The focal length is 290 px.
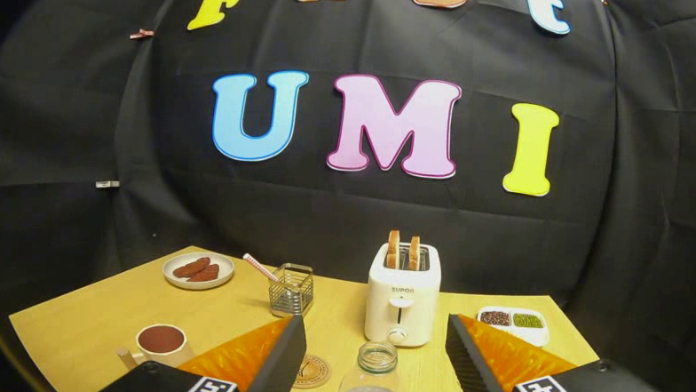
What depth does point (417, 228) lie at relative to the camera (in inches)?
29.98

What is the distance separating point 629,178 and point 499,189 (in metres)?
0.450

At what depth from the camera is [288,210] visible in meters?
0.826

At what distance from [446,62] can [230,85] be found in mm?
664

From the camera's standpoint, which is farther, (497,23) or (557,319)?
(497,23)

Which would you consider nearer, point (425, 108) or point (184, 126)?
point (425, 108)

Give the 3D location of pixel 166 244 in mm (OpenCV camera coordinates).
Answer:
(-704, 205, 950)

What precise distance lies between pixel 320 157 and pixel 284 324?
2.264ft

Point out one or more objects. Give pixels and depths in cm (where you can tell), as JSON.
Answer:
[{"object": "wooden table", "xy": [71, 333]}, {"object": "cup", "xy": [161, 341], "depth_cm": 30.5}, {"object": "toaster", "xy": [402, 293], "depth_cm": 41.7}, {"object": "coaster", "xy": [312, 371], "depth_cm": 35.2}, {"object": "wire basket", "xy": [290, 289]}]

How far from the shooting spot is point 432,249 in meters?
0.562

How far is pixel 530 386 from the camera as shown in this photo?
2.22 inches

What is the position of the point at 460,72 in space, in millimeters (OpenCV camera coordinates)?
(300, -397, 697)

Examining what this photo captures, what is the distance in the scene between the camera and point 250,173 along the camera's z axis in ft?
2.748

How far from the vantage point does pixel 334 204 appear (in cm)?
79.7

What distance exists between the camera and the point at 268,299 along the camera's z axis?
1.930 ft

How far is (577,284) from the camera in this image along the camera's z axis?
0.685 meters

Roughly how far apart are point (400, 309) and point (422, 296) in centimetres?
4.1

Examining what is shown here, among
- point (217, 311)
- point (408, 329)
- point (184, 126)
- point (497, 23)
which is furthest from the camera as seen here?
point (184, 126)
